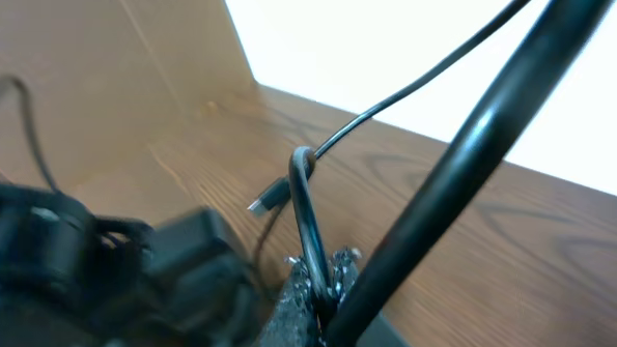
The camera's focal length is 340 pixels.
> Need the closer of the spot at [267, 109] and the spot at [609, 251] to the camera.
spot at [609, 251]
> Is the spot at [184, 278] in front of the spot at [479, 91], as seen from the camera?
yes
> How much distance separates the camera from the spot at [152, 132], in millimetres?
838
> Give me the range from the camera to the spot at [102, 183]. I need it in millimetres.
750
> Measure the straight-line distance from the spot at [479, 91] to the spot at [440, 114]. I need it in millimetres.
81
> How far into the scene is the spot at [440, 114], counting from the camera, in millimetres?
536
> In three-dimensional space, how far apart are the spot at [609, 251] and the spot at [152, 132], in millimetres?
879
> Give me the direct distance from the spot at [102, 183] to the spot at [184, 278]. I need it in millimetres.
666
